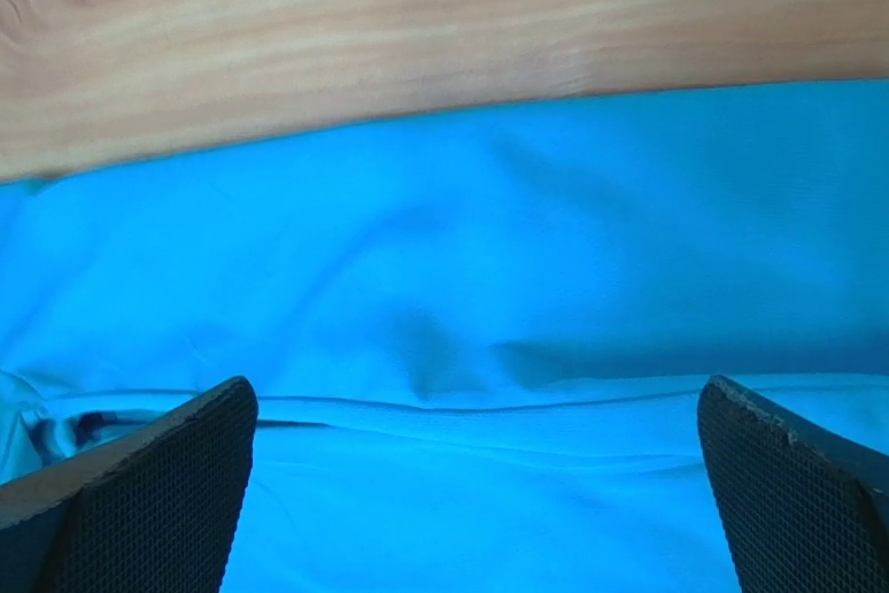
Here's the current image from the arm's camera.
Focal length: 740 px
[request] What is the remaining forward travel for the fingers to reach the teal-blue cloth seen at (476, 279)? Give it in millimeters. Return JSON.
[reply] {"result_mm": 81}
